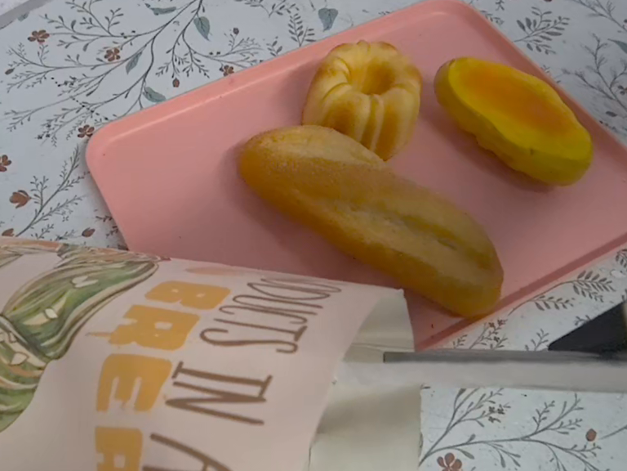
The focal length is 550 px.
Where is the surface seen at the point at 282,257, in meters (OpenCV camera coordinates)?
(-0.026, 0.016, 0.410)

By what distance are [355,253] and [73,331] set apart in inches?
10.86

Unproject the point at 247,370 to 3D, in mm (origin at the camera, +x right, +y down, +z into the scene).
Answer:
(-14, 27, 115)

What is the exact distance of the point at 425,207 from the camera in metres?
0.387

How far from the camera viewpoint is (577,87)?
0.565 m

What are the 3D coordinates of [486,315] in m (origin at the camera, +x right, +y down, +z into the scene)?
(0.108, 0.052, 0.397)

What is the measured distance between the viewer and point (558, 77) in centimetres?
57.1

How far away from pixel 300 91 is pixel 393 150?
0.099 metres

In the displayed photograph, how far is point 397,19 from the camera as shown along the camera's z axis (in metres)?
0.568

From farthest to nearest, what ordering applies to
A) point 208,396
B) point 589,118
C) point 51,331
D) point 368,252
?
point 589,118 → point 368,252 → point 51,331 → point 208,396

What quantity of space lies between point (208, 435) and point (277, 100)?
1.368 ft

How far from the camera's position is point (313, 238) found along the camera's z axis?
1.387ft

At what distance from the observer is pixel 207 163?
44.5 centimetres

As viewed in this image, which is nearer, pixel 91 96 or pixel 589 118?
pixel 91 96

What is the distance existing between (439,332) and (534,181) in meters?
0.157

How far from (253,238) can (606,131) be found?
0.969 ft

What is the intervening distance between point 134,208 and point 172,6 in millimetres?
236

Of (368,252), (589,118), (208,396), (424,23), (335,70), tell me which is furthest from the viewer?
(424,23)

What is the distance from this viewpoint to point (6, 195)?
39.9cm

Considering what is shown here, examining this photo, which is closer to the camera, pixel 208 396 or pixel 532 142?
pixel 208 396

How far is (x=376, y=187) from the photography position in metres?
0.389

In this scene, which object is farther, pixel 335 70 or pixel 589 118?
pixel 589 118

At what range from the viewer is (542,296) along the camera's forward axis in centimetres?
43.5
